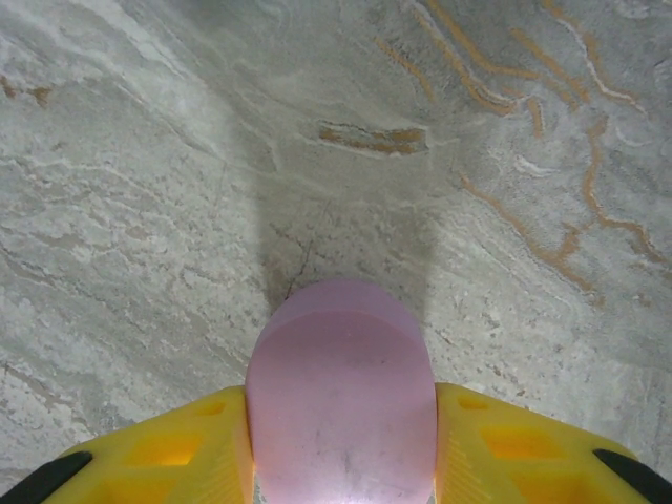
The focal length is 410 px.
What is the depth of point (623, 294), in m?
0.100
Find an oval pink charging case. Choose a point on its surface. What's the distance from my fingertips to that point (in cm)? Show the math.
Where the fingertips would meet: pixel (342, 407), depth ≈ 9.3 cm
Oval pink charging case: pixel (339, 382), depth ≈ 8.0 cm
Ahead = object depth - fingertip depth = 8.0 - 9.3 = -1.3 cm
Right of the fingertips ≈ -0.1 cm
Down from the fingertips ≈ -1.0 cm
Distance = √(ahead² + right² + down²) = √((-1.3)² + (-0.1)² + (-1.0)²) = 1.6 cm
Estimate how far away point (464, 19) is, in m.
0.085
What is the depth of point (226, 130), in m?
0.094
